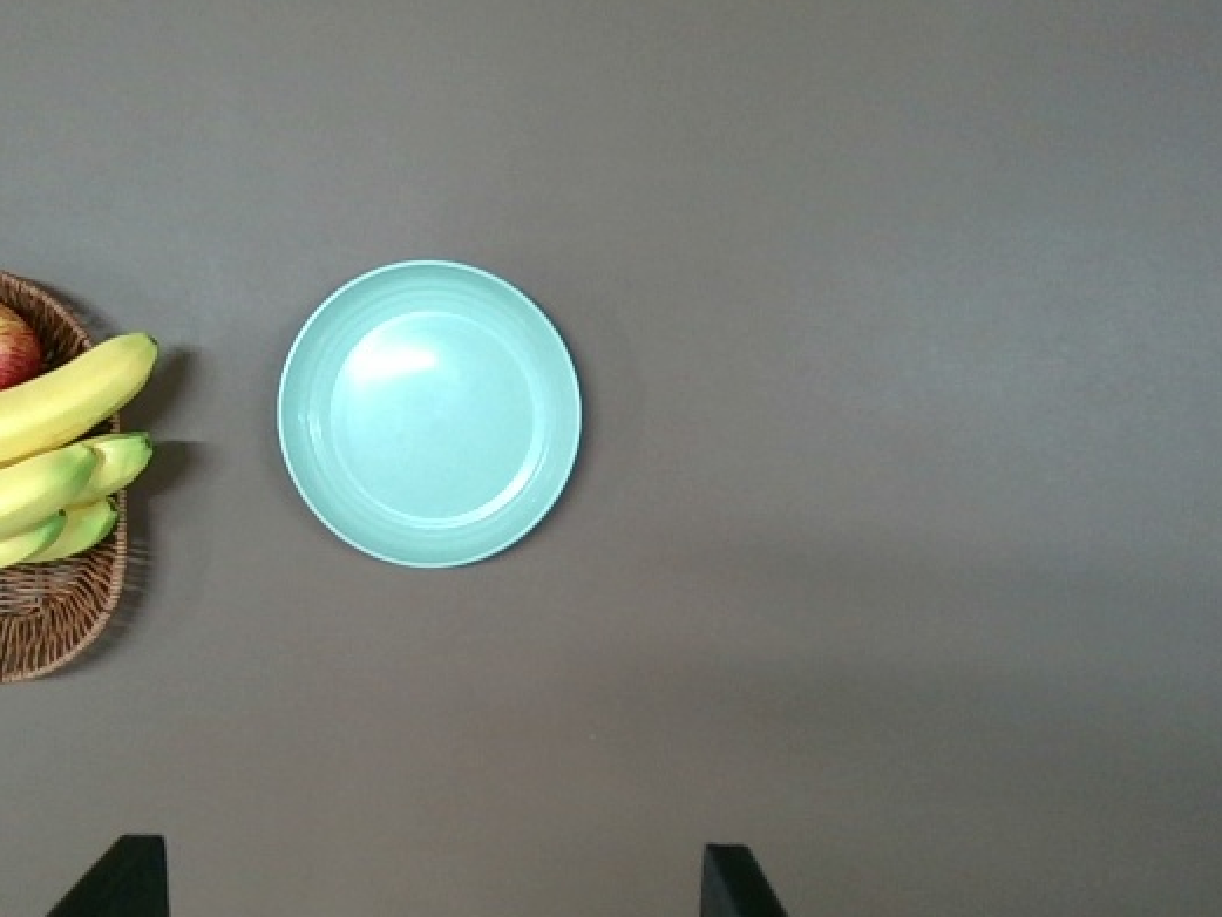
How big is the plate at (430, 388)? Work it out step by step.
True span ~ 19.8 cm
Opposite edges: (430, 261), (430, 566)
Span in the image = 566 - 261 = 305 px
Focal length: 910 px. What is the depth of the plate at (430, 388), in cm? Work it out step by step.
Depth = focal length * true span / span in the image = 910 * 19.8 / 305 = 59.1 cm
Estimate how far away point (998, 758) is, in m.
0.638
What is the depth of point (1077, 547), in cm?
61.3
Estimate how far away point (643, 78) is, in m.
0.575
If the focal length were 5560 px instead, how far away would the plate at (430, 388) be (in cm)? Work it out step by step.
Depth = focal length * true span / span in the image = 5560 * 19.8 / 305 = 360.9 cm
